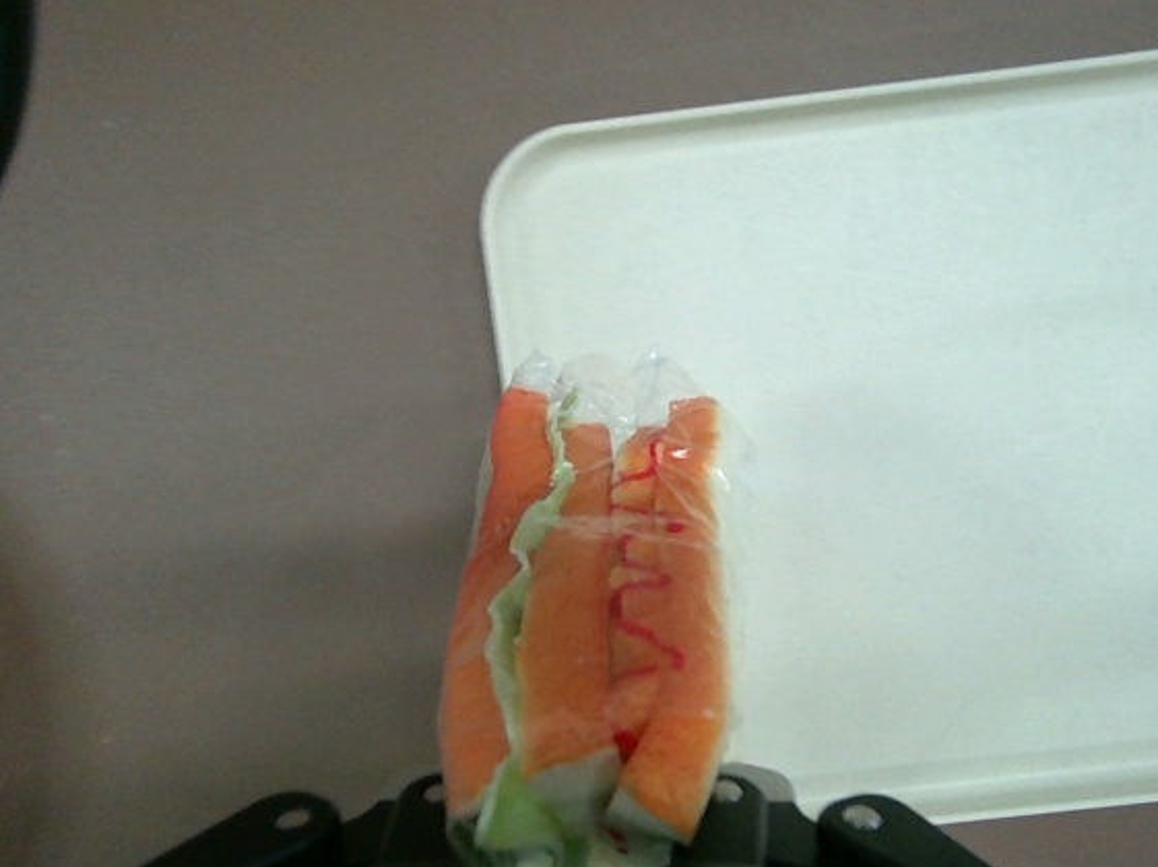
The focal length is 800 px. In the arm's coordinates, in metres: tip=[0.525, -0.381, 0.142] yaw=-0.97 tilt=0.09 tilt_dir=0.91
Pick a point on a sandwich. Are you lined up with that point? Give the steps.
Sandwich: pixel (601, 628)
Where the gripper would land: (606, 729)
Error right in the picture ≈ 0.005 m
Error up in the picture ≈ 0.033 m
Picture right, in the arm's axes = (cos(yaw), sin(yaw)) = (cos(-0.97), sin(-0.97)) = (0.565, -0.825)
Picture up, in the arm's axes = (-sin(yaw), cos(yaw)) = (0.825, 0.565)
Move = error right × picture right + error up × picture up = 0.005 × (0.565, -0.825) + 0.033 × (0.825, 0.565) = (0.030, 0.015) m
Goal = tip + move = (0.525, -0.381) + (0.030, 0.015) = (0.555, -0.366) m
Length of the move = √(0.030² + 0.015²) = 0.034 m
Lined up (within 0.02 m)? 0.034 ≥ 0.02, so no
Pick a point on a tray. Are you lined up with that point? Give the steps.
Tray: pixel (989, 422)
Where the gripper would land: (606, 729)
Error right in the picture ≈ 0.129 m
Error up in the picture ≈ 0.059 m
Picture right, in the arm's axes = (cos(yaw), sin(yaw)) = (cos(-0.97), sin(-0.97)) = (0.565, -0.825)
Picture up, in the arm's axes = (-sin(yaw), cos(yaw)) = (0.825, 0.565)
Move = error right × picture right + error up × picture up = 0.129 × (0.565, -0.825) + 0.059 × (0.825, 0.565) = (0.122, -0.073) m
Goal = tip + move = (0.525, -0.381) + (0.122, -0.073) = (0.647, -0.454) m
Length of the move = √(0.122² + (-0.073)²) = 0.142 m
Lined up (within 0.02 m)? 0.142 ≥ 0.02, so no
